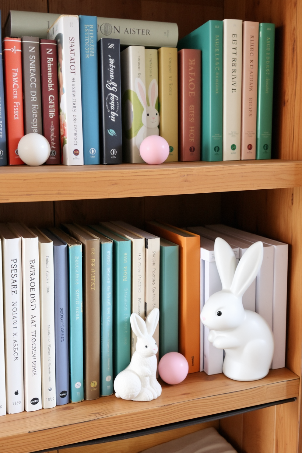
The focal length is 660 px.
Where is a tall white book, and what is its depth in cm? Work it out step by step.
Location: (29, 316)
Endpoints: (24, 225), (32, 410)
Apparent span = √((32 − 24)² + (410 − 225)²) = 185 px
True span ≈ 23.7 cm
Distance from the camera = focal length × true span ÷ apparent span = 660 × 23.7 ÷ 185 = 84.6 cm
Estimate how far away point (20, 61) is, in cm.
87.6
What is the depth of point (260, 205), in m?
1.033
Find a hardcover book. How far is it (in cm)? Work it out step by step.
Location: (69, 88)
Endpoints: (64, 14), (73, 164)
Apparent span = √((73 − 64)² + (164 − 14)²) = 150 px
True span ≈ 19.8 cm
Distance from the camera = focal length × true span ÷ apparent span = 660 × 19.8 ÷ 150 = 87.1 cm
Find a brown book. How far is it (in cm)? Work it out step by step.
Location: (90, 307)
Endpoints: (83, 229), (94, 398)
Apparent span = √((94 − 83)² + (398 − 229)²) = 169 px
True span ≈ 22.6 cm
Distance from the camera = focal length × true span ÷ apparent span = 660 × 22.6 ÷ 169 = 88.3 cm
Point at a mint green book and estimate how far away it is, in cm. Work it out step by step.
Location: (120, 298)
Endpoints: (116, 233), (122, 369)
Apparent span = √((122 − 116)² + (369 − 233)²) = 136 px
True span ≈ 18.5 cm
Distance from the camera = focal length × true span ÷ apparent span = 660 × 18.5 ÷ 136 = 89.8 cm
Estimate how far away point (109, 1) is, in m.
1.029
